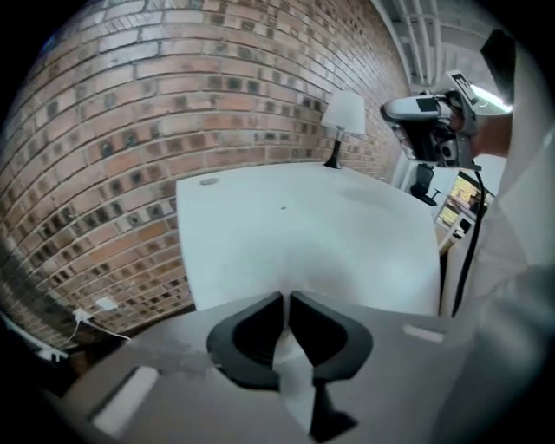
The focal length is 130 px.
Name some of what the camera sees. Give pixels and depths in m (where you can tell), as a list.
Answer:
- white lamp (344,117): 0.425 m
- table (329,233): 0.192 m
- brick wall (173,94)

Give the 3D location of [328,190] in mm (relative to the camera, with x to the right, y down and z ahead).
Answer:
(123, -100, 338)

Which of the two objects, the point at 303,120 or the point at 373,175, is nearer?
the point at 303,120

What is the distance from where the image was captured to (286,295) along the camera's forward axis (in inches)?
4.76

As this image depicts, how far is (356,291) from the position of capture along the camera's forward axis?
119 mm

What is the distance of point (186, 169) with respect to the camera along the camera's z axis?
0.34 meters

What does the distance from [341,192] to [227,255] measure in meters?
0.33

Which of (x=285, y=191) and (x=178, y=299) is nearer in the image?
(x=285, y=191)

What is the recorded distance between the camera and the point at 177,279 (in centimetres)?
50.9

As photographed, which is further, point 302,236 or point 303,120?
point 303,120

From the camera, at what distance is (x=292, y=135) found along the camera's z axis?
1.680ft

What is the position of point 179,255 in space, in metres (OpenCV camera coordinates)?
(-0.439, 0.121, 0.467)

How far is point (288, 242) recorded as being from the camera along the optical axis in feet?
0.56

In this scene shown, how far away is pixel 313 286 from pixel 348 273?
0.154 feet

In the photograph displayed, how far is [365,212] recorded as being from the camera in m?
0.26

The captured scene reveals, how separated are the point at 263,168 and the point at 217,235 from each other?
0.37m

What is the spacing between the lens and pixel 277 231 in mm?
187

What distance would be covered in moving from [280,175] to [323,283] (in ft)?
1.19
